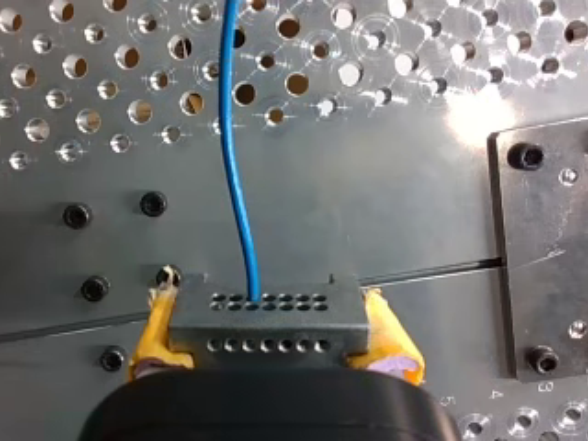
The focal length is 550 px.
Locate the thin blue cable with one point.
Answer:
(234, 166)

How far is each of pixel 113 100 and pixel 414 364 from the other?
151 millimetres

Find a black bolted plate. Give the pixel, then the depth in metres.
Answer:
(561, 248), 0.217 metres

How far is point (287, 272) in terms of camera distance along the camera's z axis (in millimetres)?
220

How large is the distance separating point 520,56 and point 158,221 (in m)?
0.15

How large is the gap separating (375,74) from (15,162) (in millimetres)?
141

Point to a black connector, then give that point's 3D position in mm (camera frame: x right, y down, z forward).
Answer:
[267, 322], at (-5, 20, 108)

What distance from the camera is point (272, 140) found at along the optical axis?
211mm

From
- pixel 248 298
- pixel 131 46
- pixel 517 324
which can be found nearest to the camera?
pixel 248 298

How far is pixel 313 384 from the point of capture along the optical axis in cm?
7.9

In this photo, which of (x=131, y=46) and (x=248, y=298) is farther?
(x=131, y=46)

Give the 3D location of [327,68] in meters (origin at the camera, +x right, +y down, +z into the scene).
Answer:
(0.012, -0.056, 0.206)

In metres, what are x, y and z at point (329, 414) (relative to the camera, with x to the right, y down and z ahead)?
(0.005, 0.026, 0.075)

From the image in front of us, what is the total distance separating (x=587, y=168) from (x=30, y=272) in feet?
0.71

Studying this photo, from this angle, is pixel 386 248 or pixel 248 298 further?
pixel 386 248

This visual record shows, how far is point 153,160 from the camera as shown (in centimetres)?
21.1

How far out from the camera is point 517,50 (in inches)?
8.16

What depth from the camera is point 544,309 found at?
0.22 metres

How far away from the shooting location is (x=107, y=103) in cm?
20.6

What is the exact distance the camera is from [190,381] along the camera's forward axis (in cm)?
7.9
